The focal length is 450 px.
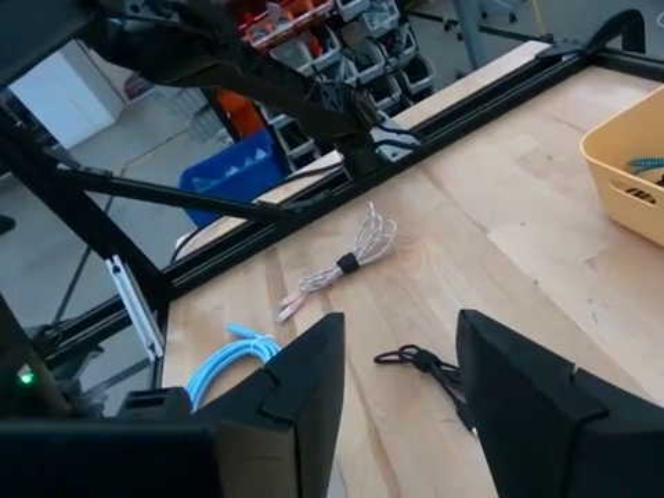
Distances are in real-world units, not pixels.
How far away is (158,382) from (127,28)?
1.303 ft

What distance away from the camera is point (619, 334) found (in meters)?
0.33

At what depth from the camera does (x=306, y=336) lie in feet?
0.29

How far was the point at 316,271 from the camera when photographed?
1.893ft

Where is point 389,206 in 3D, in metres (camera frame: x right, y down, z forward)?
(0.079, -0.058, 0.609)

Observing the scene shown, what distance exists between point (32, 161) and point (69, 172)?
0.04 metres

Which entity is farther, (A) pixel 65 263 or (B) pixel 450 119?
(A) pixel 65 263

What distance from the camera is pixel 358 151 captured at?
640mm

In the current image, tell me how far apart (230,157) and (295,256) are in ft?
6.83

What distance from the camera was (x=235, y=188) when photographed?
2.32 meters

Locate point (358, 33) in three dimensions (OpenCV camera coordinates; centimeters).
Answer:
(13.4, -105.4, 218.3)

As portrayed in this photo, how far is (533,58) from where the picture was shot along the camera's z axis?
71.7cm

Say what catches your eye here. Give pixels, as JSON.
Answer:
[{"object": "small black cable", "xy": [417, 363]}, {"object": "pale cable", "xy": [342, 263]}]

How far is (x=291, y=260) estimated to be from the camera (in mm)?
623

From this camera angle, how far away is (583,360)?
13.13 inches

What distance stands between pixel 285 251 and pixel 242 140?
7.221 feet

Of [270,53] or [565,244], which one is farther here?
[270,53]

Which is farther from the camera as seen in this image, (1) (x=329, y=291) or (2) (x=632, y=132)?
(1) (x=329, y=291)
